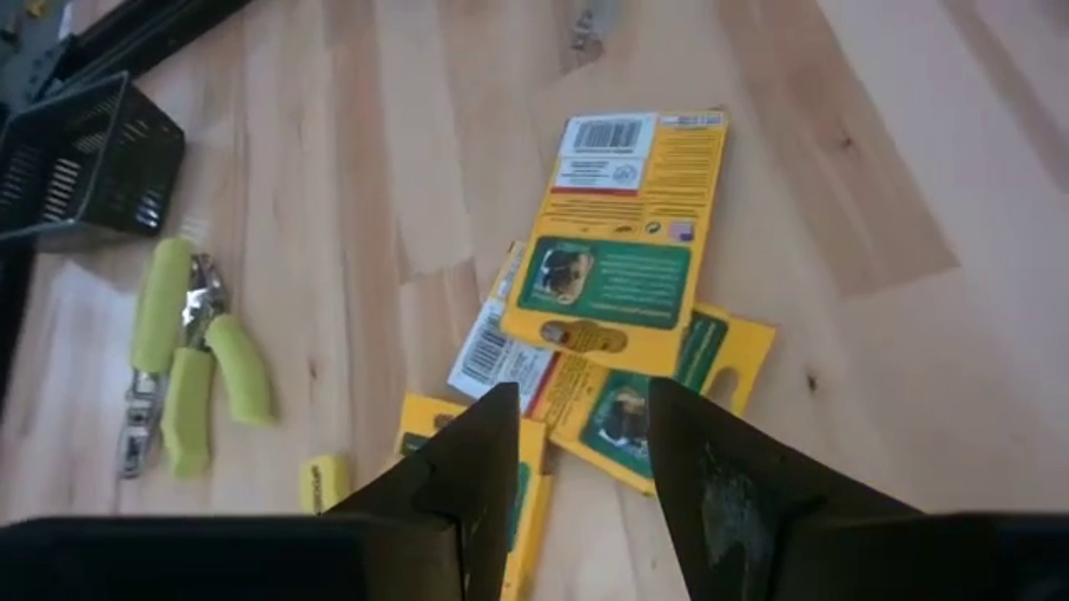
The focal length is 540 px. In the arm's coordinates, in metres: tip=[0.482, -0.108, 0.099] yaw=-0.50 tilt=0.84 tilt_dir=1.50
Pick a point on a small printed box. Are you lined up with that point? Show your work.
Small printed box: at (598, 303)
Going straight down, the gripper lands at: (689, 457)
Gap right in the picture ≈ -0.023 m
Gap up in the picture ≈ 0.055 m
Picture right, in the arm's axes = (cos(yaw), sin(yaw)) = (cos(-0.50), sin(-0.50)) = (0.878, -0.479)
Picture up, in the arm's axes = (-sin(yaw), cos(yaw)) = (0.479, 0.878)
Move = gap right × picture right + gap up × picture up = -0.023 × (0.878, -0.479) + 0.055 × (0.479, 0.878) = (0.006, 0.059) m
Target = tip + move = (0.482, -0.108) + (0.006, 0.059) = (0.488, -0.049) m
Distance to move = √(0.006² + 0.059²) = 0.059 m
Lined up (within 0.02 m)? 0.059 ≥ 0.02, so no
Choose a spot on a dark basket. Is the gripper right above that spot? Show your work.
Dark basket: at (97, 186)
Going straight down, the gripper lands at: (689, 457)
Gap right in the picture ≈ -0.333 m
Gap up in the picture ≈ 0.175 m
Picture right, in the arm's axes = (cos(yaw), sin(yaw)) = (cos(-0.50), sin(-0.50)) = (0.878, -0.479)
Picture up, in the arm's axes = (-sin(yaw), cos(yaw)) = (0.479, 0.878)
Move = gap right × picture right + gap up × picture up = -0.333 × (0.878, -0.479) + 0.175 × (0.479, 0.878) = (-0.209, 0.313) m
Target = tip + move = (0.482, -0.108) + (-0.209, 0.313) = (0.273, 0.205) m
Distance to move = √((-0.209)² + 0.313²) = 0.376 m
Lined up (within 0.02 m)? 0.376 ≥ 0.02, so no
